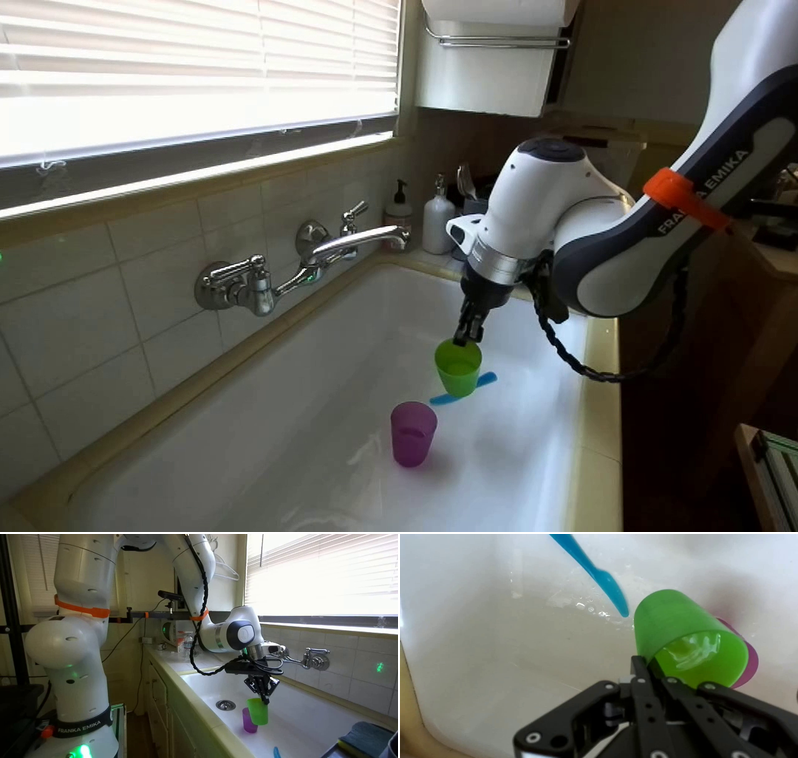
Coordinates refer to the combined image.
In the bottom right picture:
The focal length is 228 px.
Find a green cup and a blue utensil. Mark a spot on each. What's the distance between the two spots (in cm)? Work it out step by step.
Green cup: pixel (667, 614), depth ~ 16.8 cm
Blue utensil: pixel (599, 574), depth ~ 32.5 cm
Offset in the image plane ~ 9.4 cm
Depth offset = 32.5 - 16.8 = 15.7 cm
Total distance = sqrt(offset in the image plane**2 + depth offset**2) = sqrt(9.4**2 + 15.7**2) = 18.3 cm
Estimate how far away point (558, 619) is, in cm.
37.9
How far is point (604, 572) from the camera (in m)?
0.32
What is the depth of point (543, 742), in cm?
8.3
